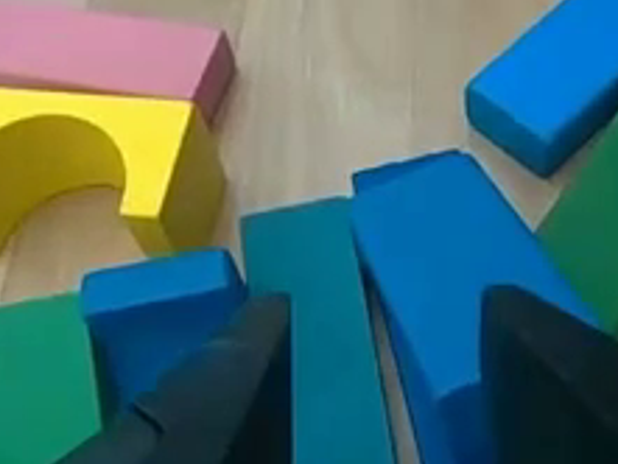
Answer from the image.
Question: Is the spot at pixel [437, 370] farther from the camera than the spot at pixel [127, 445]?
Answer: yep

Question: For the log: distance between the spot at pixel [437, 370] and the spot at pixel [359, 34] (inches)?
Answer: 4.4 inches

Question: From this vantage point, how far off is the spot at pixel [409, 20] (inches)?
Answer: 9.0 inches

Question: What's the depth to the spot at pixel [580, 370] (inches)?
Answer: 3.2 inches

Question: whats closer to the camera the spot at pixel [448, 255] or the spot at pixel [359, 34]
Answer: the spot at pixel [448, 255]

Question: Quick check: how far is the spot at pixel [409, 20] from the spot at pixel [599, 225] (inches)?
Answer: 3.1 inches

